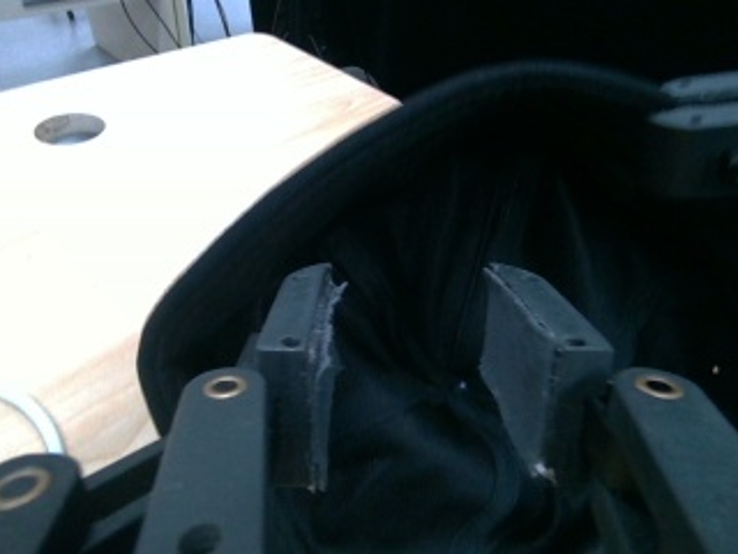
Q: The spot at pixel (492, 527) or the spot at pixel (635, 398): which one is nearer the camera?
[A] the spot at pixel (492, 527)
[B] the spot at pixel (635, 398)
A: [B] the spot at pixel (635, 398)
Q: What's the camera's distance to the spot at pixel (303, 61)?
[A] 50cm
[B] 25cm
A: [A] 50cm
Q: how far is the spot at pixel (492, 527) from the spot at pixel (121, 70) in real life
[A] 24cm
[B] 46cm
A: [B] 46cm
Q: farther from camera: the spot at pixel (211, 418) than the spot at pixel (121, 70)?
[A] No
[B] Yes
A: [A] No
